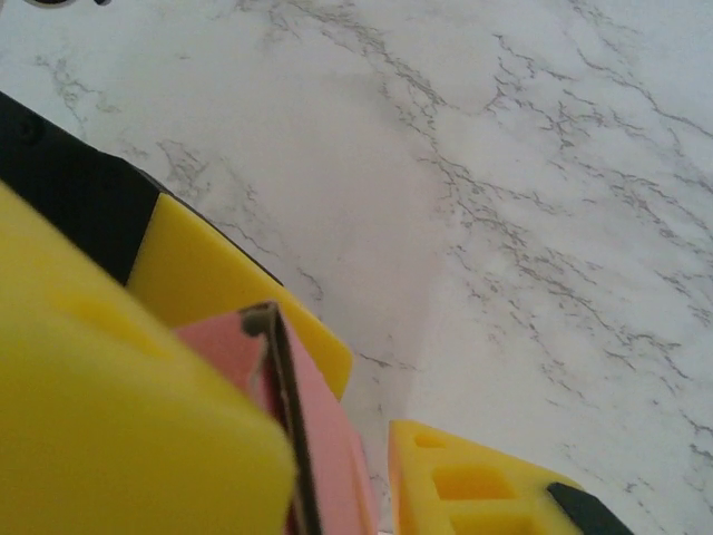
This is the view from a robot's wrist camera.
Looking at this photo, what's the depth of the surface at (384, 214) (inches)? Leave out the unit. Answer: 7.5
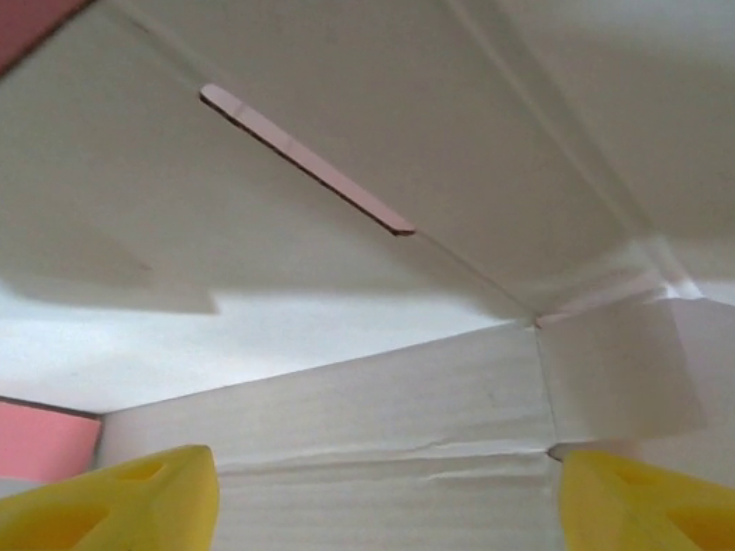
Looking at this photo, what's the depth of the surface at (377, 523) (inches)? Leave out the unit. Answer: 5.3
